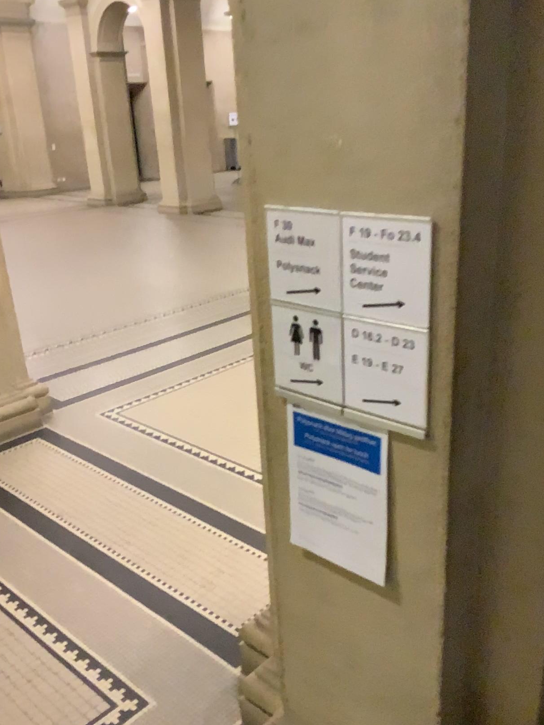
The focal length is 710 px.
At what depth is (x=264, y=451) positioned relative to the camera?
78.0 inches

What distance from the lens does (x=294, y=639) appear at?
2004 mm

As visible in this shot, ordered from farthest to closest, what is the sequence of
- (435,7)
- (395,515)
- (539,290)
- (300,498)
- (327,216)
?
1. (300,498)
2. (395,515)
3. (327,216)
4. (539,290)
5. (435,7)

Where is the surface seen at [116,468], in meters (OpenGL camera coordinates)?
(-0.94, -0.64, -4.31)

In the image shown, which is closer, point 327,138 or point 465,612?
point 327,138

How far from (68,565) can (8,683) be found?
2.43 ft

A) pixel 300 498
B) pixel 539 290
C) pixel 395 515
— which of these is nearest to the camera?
pixel 539 290

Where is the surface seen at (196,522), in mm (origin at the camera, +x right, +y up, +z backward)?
(-394, -836, -3712)

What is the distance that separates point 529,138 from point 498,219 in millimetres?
155

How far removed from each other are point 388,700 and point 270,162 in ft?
4.44

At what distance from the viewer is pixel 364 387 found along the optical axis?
5.05ft

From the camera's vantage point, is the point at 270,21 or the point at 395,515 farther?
the point at 395,515

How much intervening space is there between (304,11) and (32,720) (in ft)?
8.09

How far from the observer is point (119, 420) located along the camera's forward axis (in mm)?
4926

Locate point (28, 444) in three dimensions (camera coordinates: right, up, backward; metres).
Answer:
(-1.60, -0.54, -4.69)

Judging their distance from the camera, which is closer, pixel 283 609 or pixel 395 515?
pixel 395 515

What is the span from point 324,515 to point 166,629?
154 cm

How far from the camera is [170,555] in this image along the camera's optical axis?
11.3ft

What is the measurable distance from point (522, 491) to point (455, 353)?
14.7 inches

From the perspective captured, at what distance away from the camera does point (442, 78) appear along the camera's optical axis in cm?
123

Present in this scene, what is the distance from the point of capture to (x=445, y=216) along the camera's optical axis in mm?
1299

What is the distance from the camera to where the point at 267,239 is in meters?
1.62

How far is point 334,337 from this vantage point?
1.55 metres
